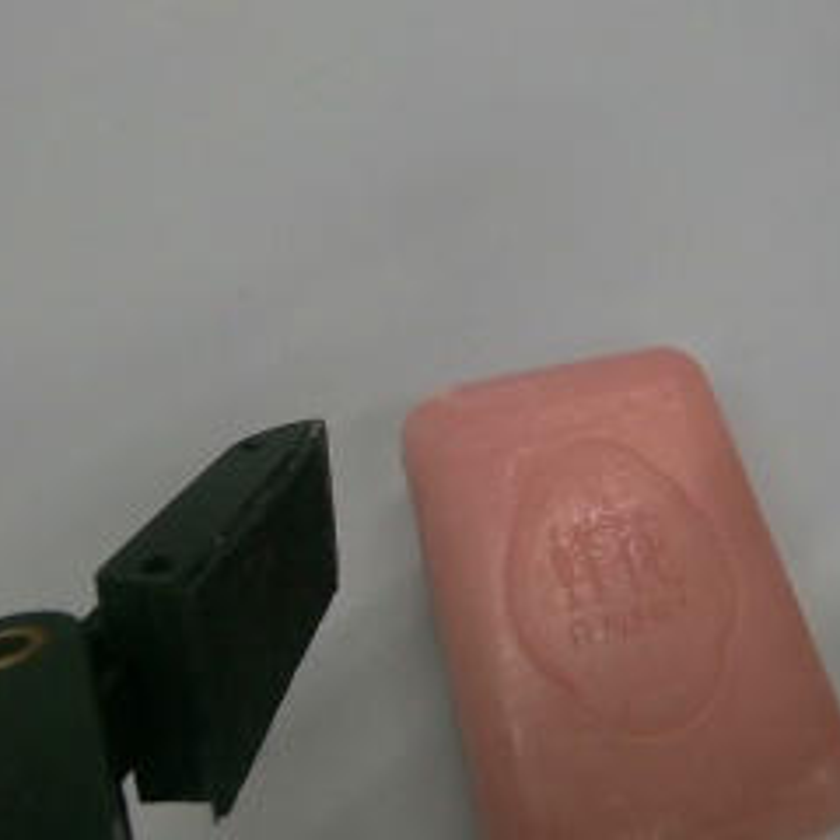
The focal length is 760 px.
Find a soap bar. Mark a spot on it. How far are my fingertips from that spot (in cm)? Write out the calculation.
Where the fingertips would meet: pixel (597, 470), depth ≈ 11.4 cm
Soap bar: pixel (649, 708), depth ≈ 10.3 cm
Forward = object depth - fingertip depth = 10.3 - 11.4 = -1.1 cm
Right of the fingertips ≈ 0.6 cm
Down from the fingertips ≈ 3.2 cm
Total distance = √(forward² + right² + down²) = √((-1.1)² + 0.6² + 3.2²) = 3.4 cm
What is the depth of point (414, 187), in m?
0.18
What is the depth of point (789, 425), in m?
0.15
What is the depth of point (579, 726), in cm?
10.2
